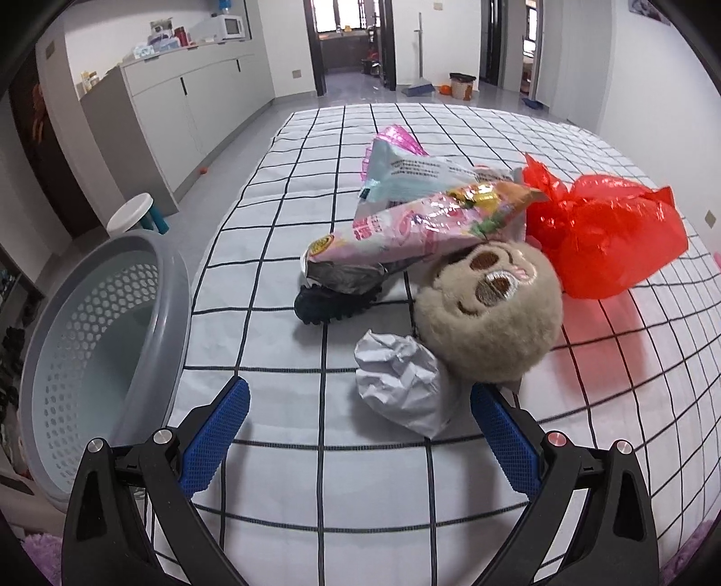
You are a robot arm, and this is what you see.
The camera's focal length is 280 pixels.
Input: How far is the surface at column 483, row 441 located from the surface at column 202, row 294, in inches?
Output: Close to 7.4 in.
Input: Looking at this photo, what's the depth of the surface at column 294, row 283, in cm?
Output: Somewhere near 16.6 cm.
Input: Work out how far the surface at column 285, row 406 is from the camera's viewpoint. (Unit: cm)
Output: Maybe 12.1 cm.
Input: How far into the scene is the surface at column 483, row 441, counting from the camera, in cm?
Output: Estimated at 10.4 cm.
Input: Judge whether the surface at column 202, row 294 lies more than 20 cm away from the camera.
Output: No
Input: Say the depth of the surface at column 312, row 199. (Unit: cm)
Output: I'd say 22.0 cm.
